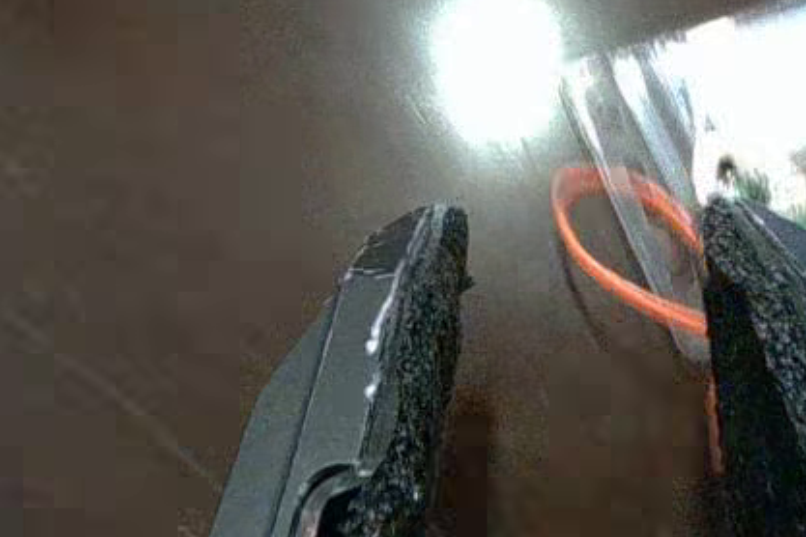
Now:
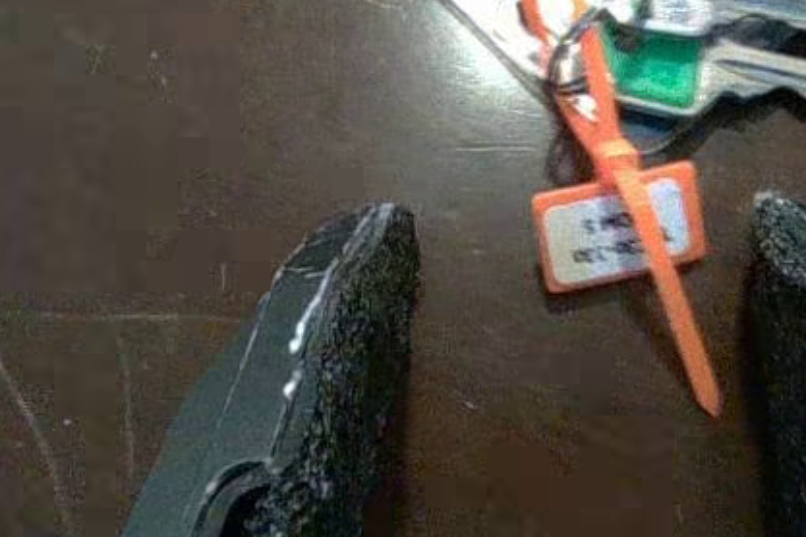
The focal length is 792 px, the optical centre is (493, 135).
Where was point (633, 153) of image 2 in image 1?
moved
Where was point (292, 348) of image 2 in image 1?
on the gripper
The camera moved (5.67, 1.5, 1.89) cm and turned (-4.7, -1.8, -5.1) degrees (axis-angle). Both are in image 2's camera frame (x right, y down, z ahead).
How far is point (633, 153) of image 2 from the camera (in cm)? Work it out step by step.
In image 1: it moved, so can't triangulate
Depth ≈ 10.9 cm
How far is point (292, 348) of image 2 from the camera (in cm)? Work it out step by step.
In image 1: it moves with the camera, so can't triangulate
Depth ≈ 8.9 cm
